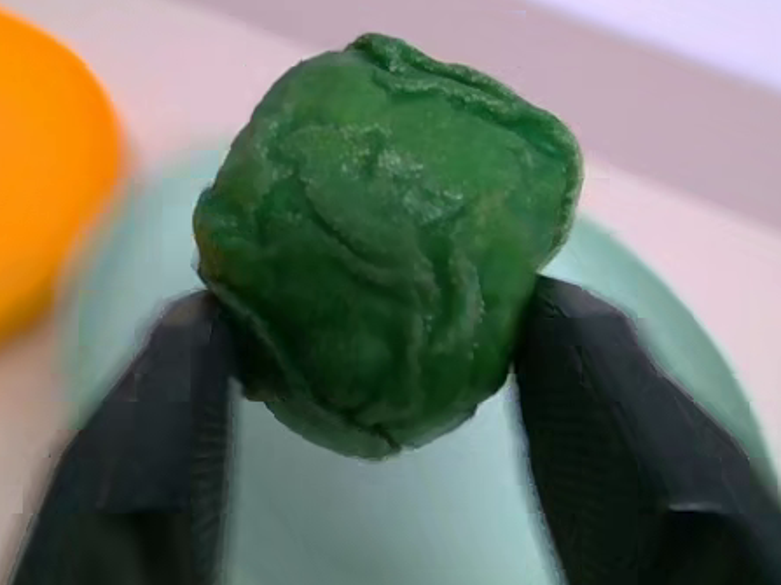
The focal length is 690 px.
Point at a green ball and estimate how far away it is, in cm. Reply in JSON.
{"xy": [385, 210], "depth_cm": 8.0}
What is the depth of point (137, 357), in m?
0.075
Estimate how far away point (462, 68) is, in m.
0.095
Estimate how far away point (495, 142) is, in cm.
8.7
